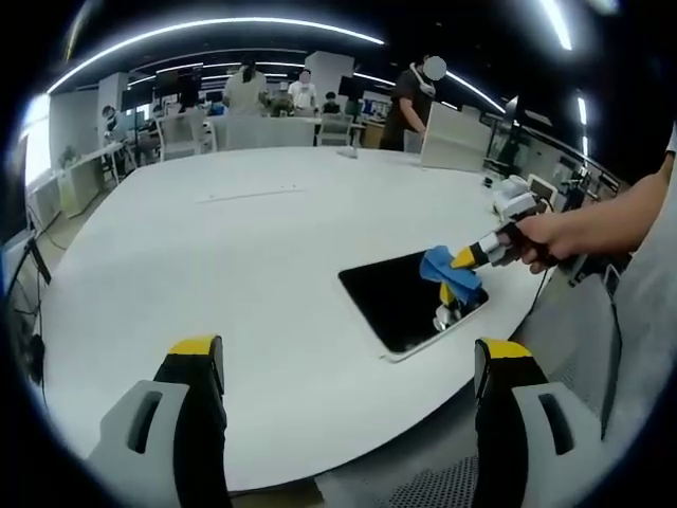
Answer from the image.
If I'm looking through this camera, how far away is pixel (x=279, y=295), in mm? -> 316
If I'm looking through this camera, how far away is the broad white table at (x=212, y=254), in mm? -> 369
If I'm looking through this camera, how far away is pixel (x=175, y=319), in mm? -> 240
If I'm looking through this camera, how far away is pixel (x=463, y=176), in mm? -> 1187
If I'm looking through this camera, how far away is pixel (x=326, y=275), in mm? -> 367
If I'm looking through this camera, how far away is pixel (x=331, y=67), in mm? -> 3970
